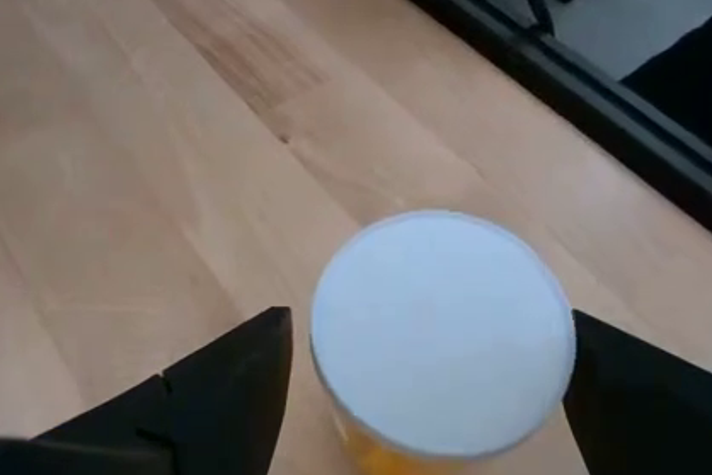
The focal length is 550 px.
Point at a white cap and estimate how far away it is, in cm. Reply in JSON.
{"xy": [443, 324], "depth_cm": 9.1}
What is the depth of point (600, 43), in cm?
152.9
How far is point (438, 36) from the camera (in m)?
0.233
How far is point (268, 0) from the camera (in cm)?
24.1
